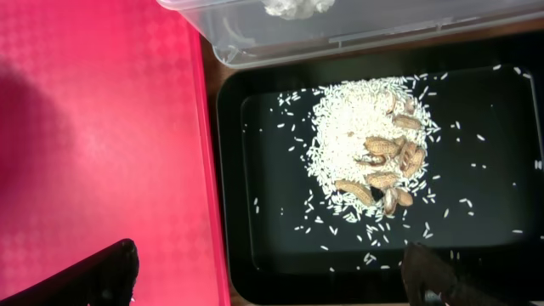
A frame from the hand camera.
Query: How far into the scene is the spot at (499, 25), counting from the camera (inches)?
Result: Maybe 9.0 inches.
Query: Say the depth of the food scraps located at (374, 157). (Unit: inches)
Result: Depth: 9.2 inches.
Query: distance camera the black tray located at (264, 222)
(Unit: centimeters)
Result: 25.1 centimeters from the camera.
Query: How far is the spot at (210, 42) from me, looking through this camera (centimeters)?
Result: 24.4 centimeters or so.
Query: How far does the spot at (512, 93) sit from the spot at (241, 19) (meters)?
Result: It's about 0.229 meters.
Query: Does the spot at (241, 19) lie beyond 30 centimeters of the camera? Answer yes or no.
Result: no
